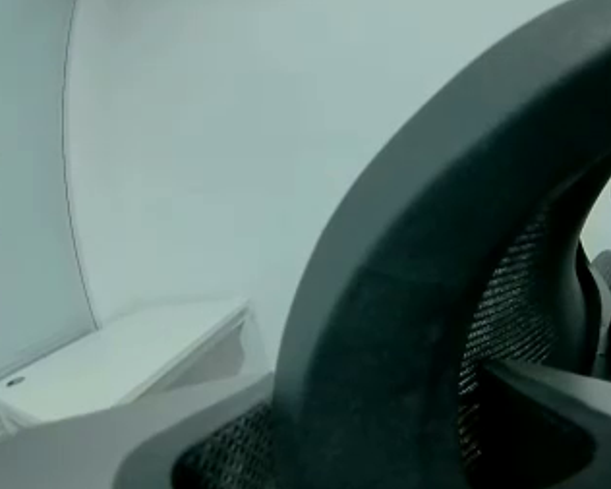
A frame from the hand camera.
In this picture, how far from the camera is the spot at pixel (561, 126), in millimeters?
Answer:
45
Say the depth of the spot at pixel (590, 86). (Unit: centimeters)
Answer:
3.9
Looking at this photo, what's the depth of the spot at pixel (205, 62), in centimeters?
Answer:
119.5
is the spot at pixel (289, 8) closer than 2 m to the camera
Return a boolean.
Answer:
true
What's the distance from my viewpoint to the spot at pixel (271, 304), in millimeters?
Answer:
1241
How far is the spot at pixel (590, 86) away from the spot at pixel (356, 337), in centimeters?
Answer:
8.5
